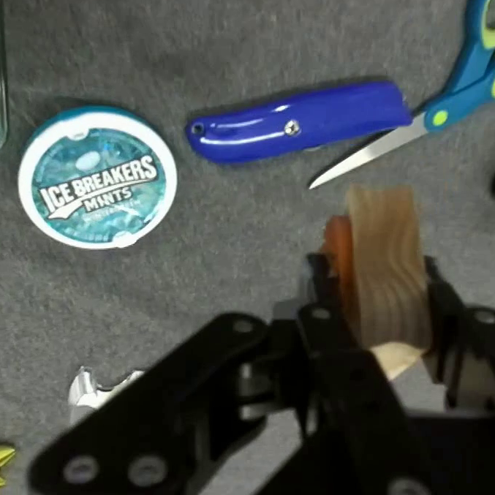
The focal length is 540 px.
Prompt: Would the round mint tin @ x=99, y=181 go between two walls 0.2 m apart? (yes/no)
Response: Yes.

